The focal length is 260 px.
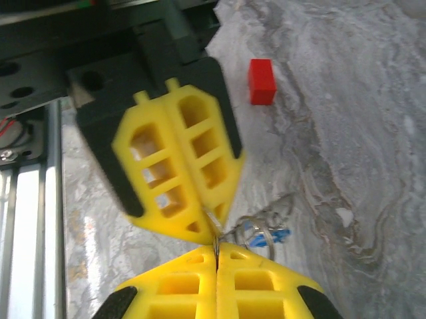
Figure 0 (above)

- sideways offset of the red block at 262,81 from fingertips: 0.064 meters to the right
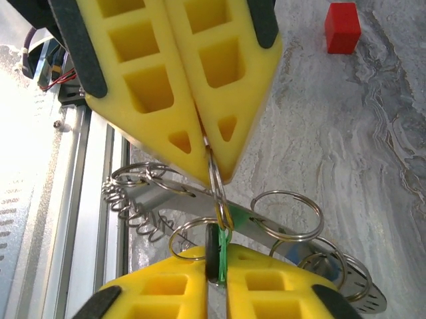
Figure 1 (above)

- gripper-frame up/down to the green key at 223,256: 0.012 meters up
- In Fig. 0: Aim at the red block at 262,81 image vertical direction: up
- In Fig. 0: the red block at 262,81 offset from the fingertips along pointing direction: 0.283 meters
